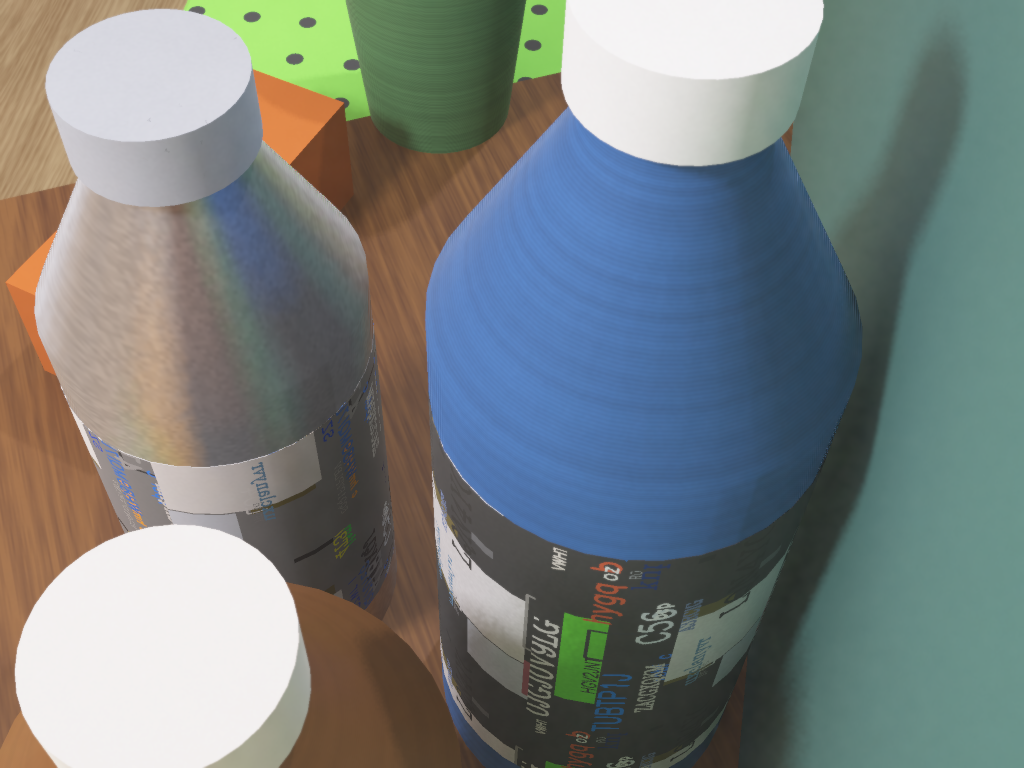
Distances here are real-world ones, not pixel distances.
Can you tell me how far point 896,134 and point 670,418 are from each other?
0.081 metres

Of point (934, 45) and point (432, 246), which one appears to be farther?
point (432, 246)

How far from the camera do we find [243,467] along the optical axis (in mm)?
224

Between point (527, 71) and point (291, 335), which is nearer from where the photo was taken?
point (291, 335)

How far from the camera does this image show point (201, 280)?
200 mm

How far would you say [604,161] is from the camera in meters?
0.159

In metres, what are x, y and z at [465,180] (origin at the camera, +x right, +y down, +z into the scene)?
(-0.014, -0.063, 0.396)

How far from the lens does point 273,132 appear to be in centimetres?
35.4

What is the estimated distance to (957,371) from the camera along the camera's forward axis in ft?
0.493

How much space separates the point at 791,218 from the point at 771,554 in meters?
0.063

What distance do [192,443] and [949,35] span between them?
136 mm

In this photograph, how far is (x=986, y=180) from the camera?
0.152 meters

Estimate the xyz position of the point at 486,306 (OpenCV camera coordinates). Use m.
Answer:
(-0.004, -0.011, 0.178)

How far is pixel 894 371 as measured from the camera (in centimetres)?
18.7

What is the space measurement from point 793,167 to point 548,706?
11.6 cm

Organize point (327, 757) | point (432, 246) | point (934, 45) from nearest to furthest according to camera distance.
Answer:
point (327, 757), point (934, 45), point (432, 246)

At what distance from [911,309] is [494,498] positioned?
2.63 inches

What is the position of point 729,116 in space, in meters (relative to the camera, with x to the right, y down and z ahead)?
(0.025, -0.031, 0.146)

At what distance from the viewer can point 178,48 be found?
0.632 ft

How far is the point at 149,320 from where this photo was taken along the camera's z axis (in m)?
0.202

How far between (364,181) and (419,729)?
0.250 meters

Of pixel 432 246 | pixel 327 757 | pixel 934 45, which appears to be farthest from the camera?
pixel 432 246

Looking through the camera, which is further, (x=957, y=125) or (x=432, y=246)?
(x=432, y=246)
